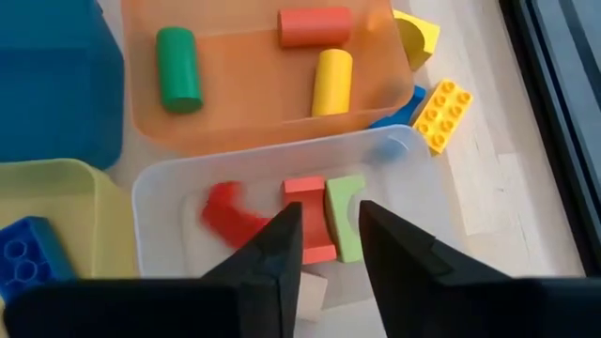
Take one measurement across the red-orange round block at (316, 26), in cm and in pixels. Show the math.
Real size ≈ 6.2 cm
Edges: (278, 28), (351, 26)
Size in the image = √((351 − 278)² + (28 − 26)²) = 73 px
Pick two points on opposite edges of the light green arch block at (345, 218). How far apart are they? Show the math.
Real size ≈ 6.1 cm
Edges: (345, 176), (345, 262)
Size in the image = 262 − 176 = 86 px
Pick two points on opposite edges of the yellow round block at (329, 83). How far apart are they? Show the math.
Real size ≈ 2.9 cm
Edges: (314, 82), (350, 85)
Size in the image = √((350 − 314)² + (85 − 82)²) = 36 px
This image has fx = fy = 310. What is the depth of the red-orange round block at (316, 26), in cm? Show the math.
Distance = focal length × real size ÷ size in the image = 310 × 6.2 ÷ 73 = 26.3 cm
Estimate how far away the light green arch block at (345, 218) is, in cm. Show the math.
Distance = focal length × real size ÷ size in the image = 310 × 6.1 ÷ 86 = 22.0 cm
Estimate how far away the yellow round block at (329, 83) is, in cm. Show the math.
Distance = focal length × real size ÷ size in the image = 310 × 2.9 ÷ 36 = 25.0 cm
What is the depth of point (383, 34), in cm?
23.5
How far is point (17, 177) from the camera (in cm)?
19.2
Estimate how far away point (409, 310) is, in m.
0.069
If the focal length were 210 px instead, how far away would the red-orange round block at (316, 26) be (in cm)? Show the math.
Distance = focal length × real size ÷ size in the image = 210 × 6.2 ÷ 73 = 17.8 cm
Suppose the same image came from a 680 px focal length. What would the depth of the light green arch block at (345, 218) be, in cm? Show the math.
Distance = focal length × real size ÷ size in the image = 680 × 6.1 ÷ 86 = 48.2 cm
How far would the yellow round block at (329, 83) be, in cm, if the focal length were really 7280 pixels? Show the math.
Distance = focal length × real size ÷ size in the image = 7280 × 2.9 ÷ 36 = 586.4 cm
